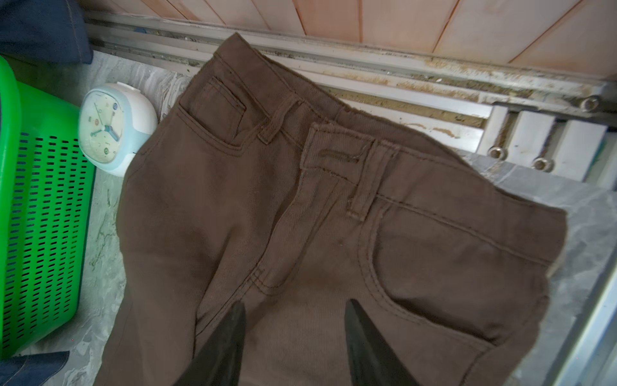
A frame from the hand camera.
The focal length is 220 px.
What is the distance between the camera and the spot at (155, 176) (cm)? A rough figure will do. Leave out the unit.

24

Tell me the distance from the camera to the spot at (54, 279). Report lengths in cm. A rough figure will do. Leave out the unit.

29

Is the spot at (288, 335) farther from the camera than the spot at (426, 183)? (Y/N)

Y.

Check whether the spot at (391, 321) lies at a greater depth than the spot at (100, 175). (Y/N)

N.

